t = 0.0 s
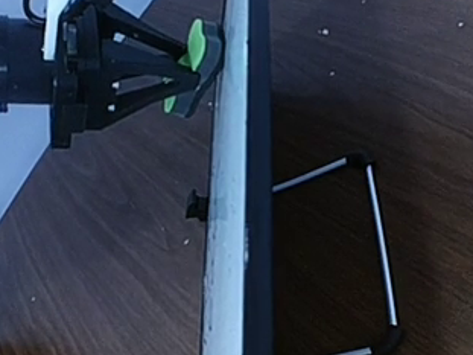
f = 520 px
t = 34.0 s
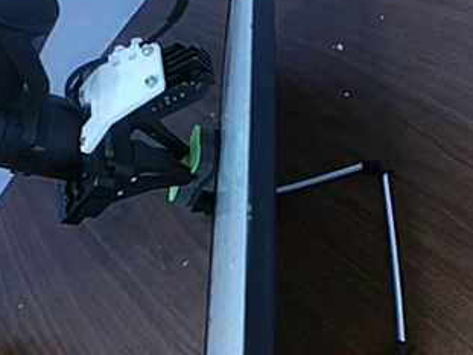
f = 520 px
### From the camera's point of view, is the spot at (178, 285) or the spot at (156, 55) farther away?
spot at (178, 285)

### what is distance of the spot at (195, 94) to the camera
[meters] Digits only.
0.311

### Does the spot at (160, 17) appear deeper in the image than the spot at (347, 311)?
Yes

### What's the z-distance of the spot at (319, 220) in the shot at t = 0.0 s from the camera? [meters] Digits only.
0.397

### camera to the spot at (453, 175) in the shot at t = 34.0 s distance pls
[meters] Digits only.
0.345

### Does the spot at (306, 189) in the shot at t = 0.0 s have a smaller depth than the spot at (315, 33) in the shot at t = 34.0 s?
Yes

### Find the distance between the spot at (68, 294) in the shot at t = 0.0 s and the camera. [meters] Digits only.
0.550

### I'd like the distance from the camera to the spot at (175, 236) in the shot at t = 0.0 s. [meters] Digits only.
0.488

